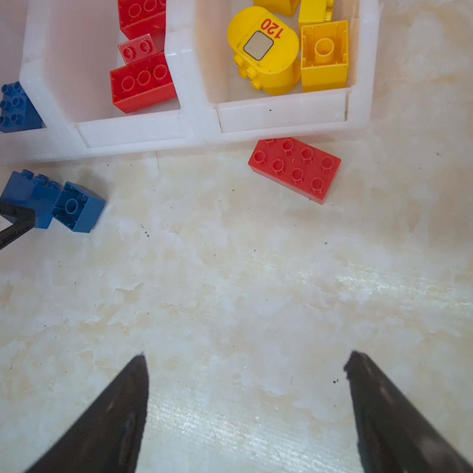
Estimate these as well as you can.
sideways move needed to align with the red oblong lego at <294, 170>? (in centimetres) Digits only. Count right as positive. +3.5
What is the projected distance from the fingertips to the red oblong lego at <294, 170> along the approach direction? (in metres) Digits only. 0.143
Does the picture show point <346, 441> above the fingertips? no
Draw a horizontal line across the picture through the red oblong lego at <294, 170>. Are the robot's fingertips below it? yes
